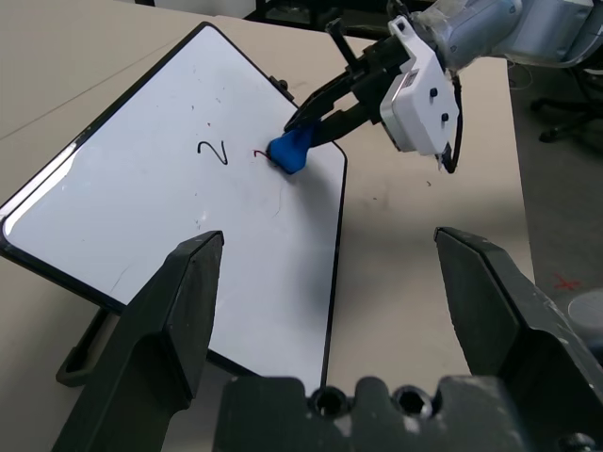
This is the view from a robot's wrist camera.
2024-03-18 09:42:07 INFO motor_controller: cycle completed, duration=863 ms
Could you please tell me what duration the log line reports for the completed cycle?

The log line reports a duration of 863 ms.

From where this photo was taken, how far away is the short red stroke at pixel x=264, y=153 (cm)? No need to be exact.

31cm

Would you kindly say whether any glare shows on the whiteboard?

Yes, near its left edge

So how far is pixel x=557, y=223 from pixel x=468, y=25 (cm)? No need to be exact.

139cm

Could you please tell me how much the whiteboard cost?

Can't tell from the photo

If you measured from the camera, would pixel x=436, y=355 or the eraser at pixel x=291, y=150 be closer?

pixel x=436, y=355

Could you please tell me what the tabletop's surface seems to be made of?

Possibly laminate or wood

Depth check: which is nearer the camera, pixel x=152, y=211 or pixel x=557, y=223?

pixel x=152, y=211

